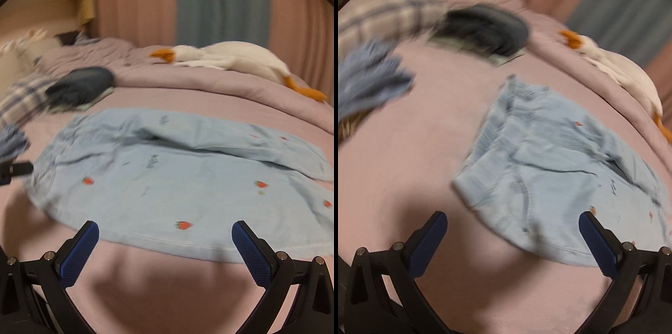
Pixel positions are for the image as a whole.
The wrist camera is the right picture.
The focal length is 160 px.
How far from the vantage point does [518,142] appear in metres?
0.192

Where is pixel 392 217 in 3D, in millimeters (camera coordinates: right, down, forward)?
(-95, 42, 101)

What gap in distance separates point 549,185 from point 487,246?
100 millimetres

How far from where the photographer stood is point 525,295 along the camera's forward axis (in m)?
0.101

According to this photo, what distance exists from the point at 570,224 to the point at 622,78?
787mm

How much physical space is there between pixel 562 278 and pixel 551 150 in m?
0.158

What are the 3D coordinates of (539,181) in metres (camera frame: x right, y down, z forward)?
(0.039, 0.016, 0.176)

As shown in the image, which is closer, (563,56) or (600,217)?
(600,217)

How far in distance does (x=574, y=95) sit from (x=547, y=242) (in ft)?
1.305

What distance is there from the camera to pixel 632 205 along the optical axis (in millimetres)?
219

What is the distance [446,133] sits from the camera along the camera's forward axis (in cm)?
16.8

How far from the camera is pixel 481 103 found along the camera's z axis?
223 mm

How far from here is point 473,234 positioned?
0.395ft

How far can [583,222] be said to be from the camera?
0.095 metres

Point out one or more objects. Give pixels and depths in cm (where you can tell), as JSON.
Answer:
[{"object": "crumpled blue garment", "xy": [357, 87]}, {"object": "pants", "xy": [553, 180], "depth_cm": 18.2}]

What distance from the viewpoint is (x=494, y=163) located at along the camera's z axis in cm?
16.7

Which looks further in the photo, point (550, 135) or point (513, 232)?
point (550, 135)

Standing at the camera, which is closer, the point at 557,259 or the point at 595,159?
the point at 557,259
